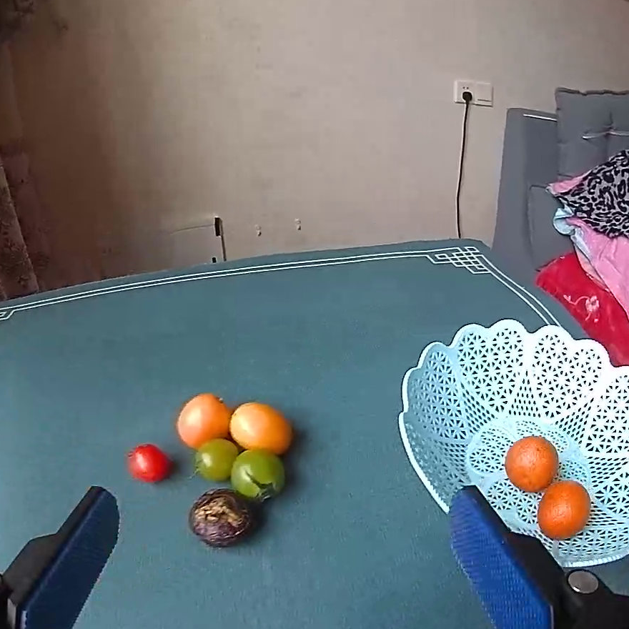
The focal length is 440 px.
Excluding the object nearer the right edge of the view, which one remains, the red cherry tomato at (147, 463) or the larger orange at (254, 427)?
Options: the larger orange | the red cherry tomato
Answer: the red cherry tomato
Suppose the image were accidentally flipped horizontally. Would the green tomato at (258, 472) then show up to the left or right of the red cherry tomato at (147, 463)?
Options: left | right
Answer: left
